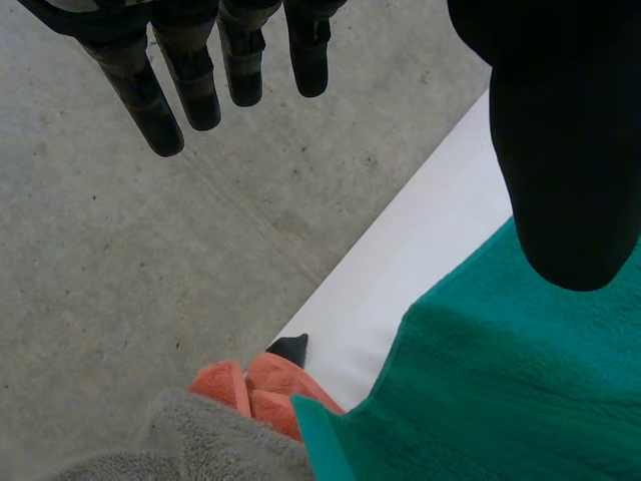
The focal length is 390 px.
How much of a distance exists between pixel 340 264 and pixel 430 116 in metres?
0.34

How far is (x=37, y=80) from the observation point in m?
0.51

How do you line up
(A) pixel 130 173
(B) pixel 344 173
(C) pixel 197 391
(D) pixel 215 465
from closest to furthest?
(D) pixel 215 465, (C) pixel 197 391, (A) pixel 130 173, (B) pixel 344 173

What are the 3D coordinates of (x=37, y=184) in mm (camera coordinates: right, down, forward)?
(-365, -76, 500)

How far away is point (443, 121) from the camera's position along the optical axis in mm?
742

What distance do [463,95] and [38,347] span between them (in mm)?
807

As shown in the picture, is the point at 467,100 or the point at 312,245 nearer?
the point at 312,245

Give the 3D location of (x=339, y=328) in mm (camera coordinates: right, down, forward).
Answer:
(20, 95, 442)

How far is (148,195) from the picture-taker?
0.55 m

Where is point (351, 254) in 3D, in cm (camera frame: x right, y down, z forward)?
(4.7, 1.6, 63.1)

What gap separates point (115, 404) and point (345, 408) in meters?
0.36

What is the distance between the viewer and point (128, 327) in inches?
20.77

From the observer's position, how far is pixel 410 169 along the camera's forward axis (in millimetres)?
707

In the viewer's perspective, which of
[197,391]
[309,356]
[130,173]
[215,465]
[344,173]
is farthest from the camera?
[344,173]

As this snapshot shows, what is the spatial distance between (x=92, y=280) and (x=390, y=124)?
53.0cm

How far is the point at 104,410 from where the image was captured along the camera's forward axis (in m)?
0.51

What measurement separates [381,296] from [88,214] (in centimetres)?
39.7

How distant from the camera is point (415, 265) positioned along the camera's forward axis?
0.42 metres

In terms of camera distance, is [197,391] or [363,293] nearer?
[197,391]

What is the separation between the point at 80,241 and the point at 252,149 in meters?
0.27

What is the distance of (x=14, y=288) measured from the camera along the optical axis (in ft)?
1.59

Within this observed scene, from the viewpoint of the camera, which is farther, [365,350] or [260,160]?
[260,160]

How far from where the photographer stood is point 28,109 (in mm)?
502
